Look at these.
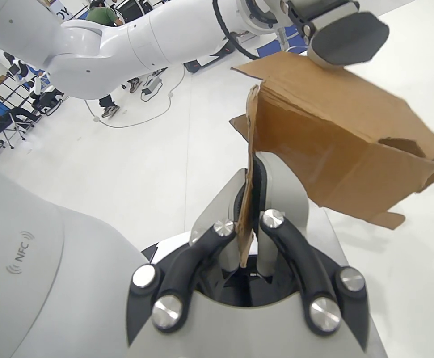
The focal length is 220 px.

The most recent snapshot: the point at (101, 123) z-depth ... 270.7 cm
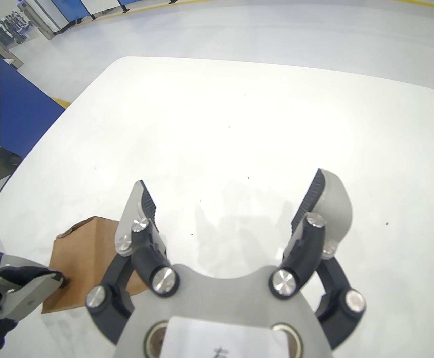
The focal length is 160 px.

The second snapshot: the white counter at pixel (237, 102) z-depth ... 31.3 cm
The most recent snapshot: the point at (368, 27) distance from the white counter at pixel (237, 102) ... 195.3 cm
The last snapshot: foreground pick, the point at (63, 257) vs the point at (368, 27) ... The point at (63, 257)
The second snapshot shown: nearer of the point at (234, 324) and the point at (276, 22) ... The point at (234, 324)
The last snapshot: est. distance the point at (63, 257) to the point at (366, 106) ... 44.9 cm
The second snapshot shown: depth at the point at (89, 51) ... 262.3 cm
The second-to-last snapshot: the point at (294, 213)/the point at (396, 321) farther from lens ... The point at (396, 321)
